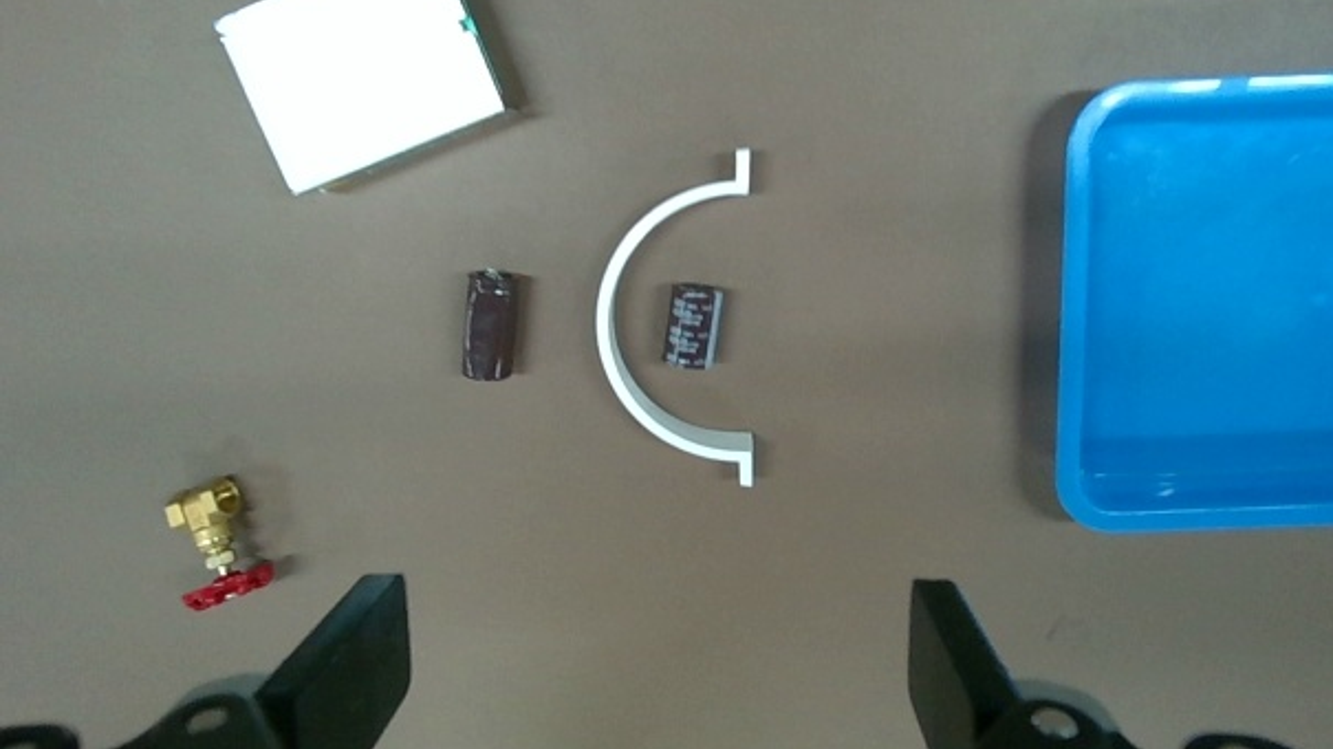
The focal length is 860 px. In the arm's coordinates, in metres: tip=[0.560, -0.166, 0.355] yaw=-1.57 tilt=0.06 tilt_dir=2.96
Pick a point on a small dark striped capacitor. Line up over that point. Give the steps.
Small dark striped capacitor: at (692, 327)
Where the gripper would land: (700, 326)
Error right in the image ~ -0.005 m
Error up in the image ~ -0.001 m
Image right, in the arm's axes = (cos(yaw), sin(yaw)) = (cos(-1.57), sin(-1.57)) = (0.001, -1.000)
Image up, in the arm's axes = (-sin(yaw), cos(yaw)) = (1.000, 0.001)
Move = error right * image right + error up * image up = -0.005 * (0.001, -1.000) + (-0.001) * (1.000, 0.001) = (-0.001, 0.005) m
New position = tip + move = (0.560, -0.166) + (-0.001, 0.005) = (0.559, -0.161) m
Length of the move = sqrt((-0.001)**2 + 0.005**2) = 0.005 m
Lined up already (within 0.02 m)? 0.005 < 0.02, so yes
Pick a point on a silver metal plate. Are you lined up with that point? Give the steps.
Silver metal plate: at (364, 62)
Where the gripper would land: (700, 326)
Error right in the image ~ -0.177 m
Error up in the image ~ 0.149 m
Image right, in the arm's axes = (cos(yaw), sin(yaw)) = (cos(-1.57), sin(-1.57)) = (0.001, -1.000)
Image up, in the arm's axes = (-sin(yaw), cos(yaw)) = (1.000, 0.001)
Move = error right * image right + error up * image up = -0.177 * (0.001, -1.000) + 0.149 * (1.000, 0.001) = (0.149, 0.177) m
New position = tip + move = (0.560, -0.166) + (0.149, 0.177) = (0.709, 0.011) m
Length of the move = sqrt(0.149**2 + 0.177**2) = 0.231 m
Lined up (within 0.02 m)? 0.231 >= 0.02, so no
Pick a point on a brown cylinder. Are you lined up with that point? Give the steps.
Brown cylinder: at (488, 327)
Where the gripper would land: (700, 326)
Error right in the image ~ -0.124 m
Error up in the image ~ 0.001 m
Image right, in the arm's axes = (cos(yaw), sin(yaw)) = (cos(-1.57), sin(-1.57)) = (0.001, -1.000)
Image up, in the arm's axes = (-sin(yaw), cos(yaw)) = (1.000, 0.001)
Move = error right * image right + error up * image up = -0.124 * (0.001, -1.000) + 0.001 * (1.000, 0.001) = (0.001, 0.124) m
New position = tip + move = (0.560, -0.166) + (0.001, 0.124) = (0.561, -0.042) m
Length of the move = sqrt(0.001**2 + 0.124**2) = 0.124 m
Lined up (within 0.02 m)? 0.124 >= 0.02, so no
